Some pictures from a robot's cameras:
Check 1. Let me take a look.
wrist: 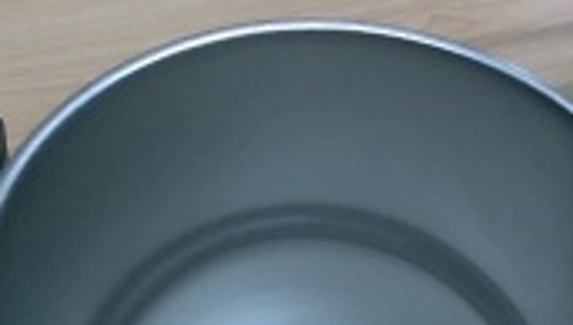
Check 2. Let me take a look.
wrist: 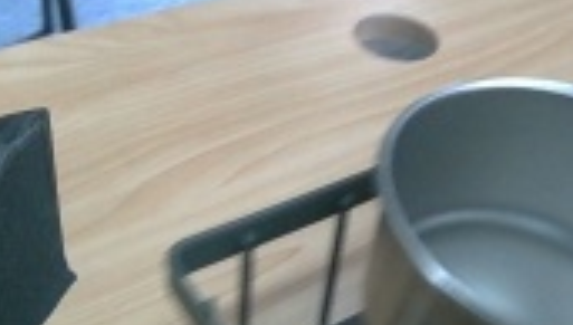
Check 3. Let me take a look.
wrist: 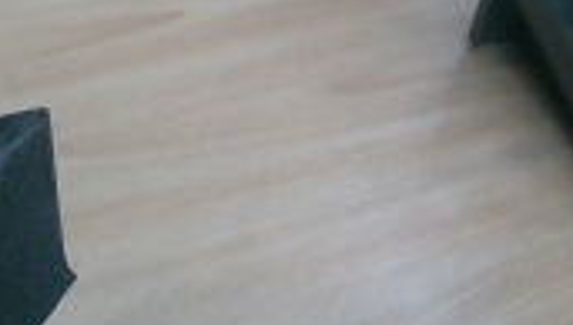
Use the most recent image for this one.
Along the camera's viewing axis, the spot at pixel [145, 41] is 250 mm out.
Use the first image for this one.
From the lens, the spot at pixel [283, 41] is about 104 mm away.
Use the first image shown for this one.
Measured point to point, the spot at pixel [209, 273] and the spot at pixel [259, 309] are 13 mm apart.
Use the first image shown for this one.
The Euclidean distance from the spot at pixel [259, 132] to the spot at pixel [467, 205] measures 34 mm.
